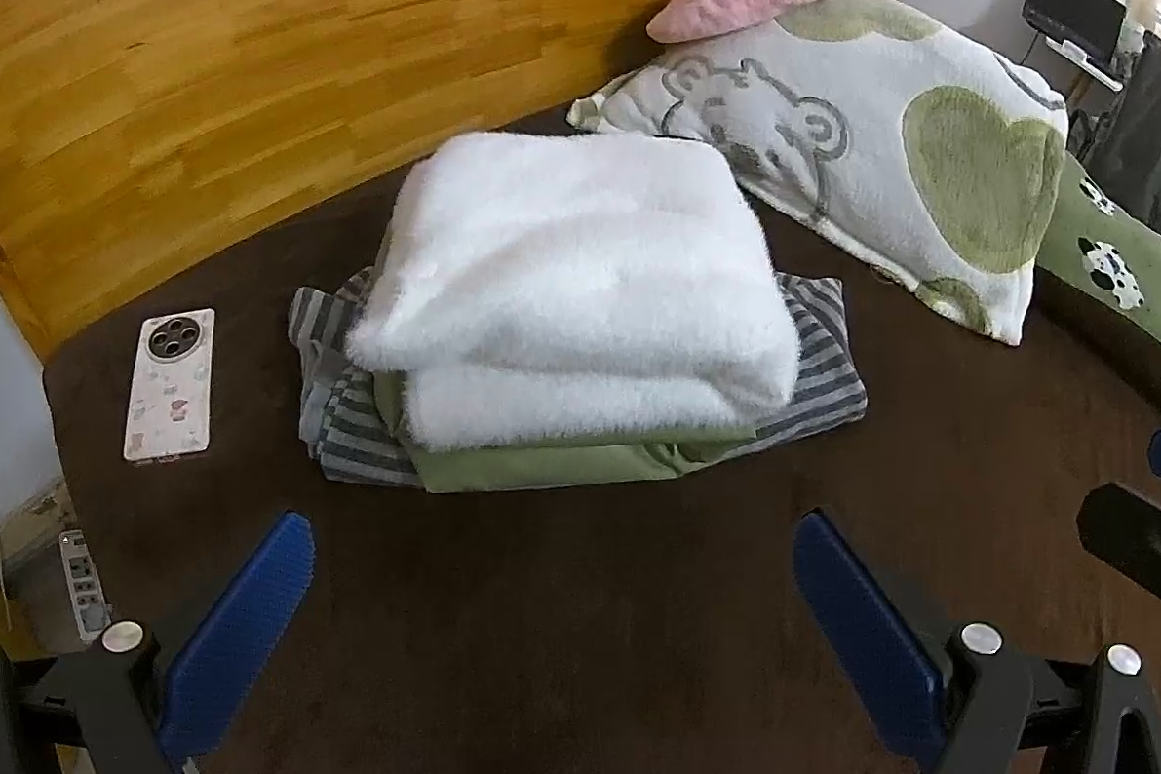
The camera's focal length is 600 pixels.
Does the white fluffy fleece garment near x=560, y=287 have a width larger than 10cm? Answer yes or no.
Yes.
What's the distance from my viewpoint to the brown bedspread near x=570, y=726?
31.1cm.
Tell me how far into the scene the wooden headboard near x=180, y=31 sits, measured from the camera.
43.6cm.
